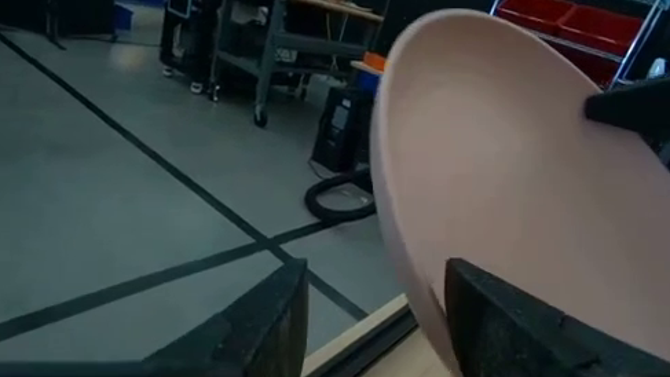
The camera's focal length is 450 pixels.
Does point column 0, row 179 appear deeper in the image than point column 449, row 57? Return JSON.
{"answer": true}
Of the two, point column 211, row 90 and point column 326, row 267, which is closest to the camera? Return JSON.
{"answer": "point column 326, row 267"}
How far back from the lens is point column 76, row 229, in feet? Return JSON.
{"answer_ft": 6.0}
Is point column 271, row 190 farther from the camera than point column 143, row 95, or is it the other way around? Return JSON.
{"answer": "point column 143, row 95"}
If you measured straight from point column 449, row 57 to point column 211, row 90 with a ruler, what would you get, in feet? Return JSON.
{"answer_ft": 13.0}
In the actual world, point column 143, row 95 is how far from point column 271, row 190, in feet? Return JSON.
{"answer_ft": 5.2}
